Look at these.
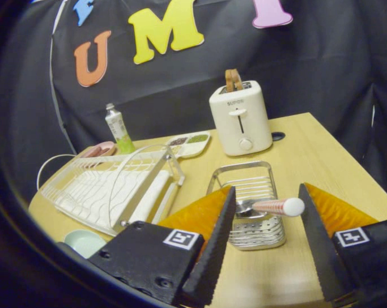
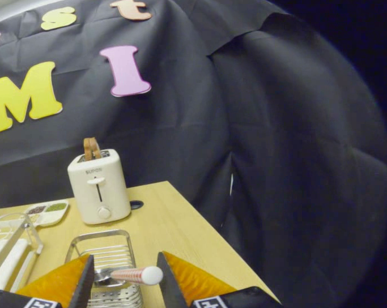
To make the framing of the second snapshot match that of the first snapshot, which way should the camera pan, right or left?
Left

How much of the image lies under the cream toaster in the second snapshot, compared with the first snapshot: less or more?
Less

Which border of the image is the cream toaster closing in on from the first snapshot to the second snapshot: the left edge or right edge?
Left edge

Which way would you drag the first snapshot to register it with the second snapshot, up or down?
Down

